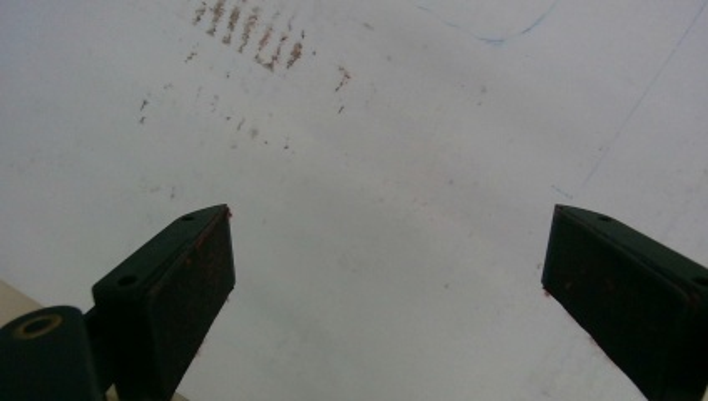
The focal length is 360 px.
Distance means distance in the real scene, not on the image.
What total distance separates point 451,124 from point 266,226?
0.434 feet

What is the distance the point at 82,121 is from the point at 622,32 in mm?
342

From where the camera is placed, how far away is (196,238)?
0.253ft

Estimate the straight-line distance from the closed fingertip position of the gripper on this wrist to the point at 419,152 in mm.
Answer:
117

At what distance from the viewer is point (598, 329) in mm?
77

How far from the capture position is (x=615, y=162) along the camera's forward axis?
20.9cm

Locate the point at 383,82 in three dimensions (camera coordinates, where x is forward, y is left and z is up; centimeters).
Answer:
(21.9, -1.8, 7.1)

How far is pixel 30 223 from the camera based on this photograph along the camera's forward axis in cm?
25.7

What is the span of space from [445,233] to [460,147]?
52 mm

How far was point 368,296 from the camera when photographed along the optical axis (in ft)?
0.760

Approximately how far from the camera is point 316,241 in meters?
0.232

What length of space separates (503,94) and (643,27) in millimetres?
82

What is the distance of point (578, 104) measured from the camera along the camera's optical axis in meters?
0.208

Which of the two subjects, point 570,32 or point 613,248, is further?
point 570,32

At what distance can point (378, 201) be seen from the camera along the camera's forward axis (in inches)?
8.87

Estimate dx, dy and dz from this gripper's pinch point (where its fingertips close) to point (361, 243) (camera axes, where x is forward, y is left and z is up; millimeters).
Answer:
(117, 4, -20)

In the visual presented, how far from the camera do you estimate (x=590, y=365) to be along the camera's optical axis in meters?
0.221

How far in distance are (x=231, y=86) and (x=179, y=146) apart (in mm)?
53

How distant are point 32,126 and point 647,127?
394mm

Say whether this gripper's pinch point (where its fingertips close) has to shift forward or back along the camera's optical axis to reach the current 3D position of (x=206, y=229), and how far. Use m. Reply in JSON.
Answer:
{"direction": "back", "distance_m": 0.031}

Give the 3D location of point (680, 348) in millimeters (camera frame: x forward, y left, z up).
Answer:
(60, -54, -25)

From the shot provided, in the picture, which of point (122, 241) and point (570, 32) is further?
point (122, 241)

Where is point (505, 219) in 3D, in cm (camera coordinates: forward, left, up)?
(21.8, -9.1, -1.2)

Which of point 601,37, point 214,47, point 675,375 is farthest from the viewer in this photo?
point 214,47

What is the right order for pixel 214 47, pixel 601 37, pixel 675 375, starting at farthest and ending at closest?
pixel 214 47 → pixel 601 37 → pixel 675 375

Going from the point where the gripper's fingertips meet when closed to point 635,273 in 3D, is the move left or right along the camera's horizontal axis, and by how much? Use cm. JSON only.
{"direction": "right", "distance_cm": 4.3}
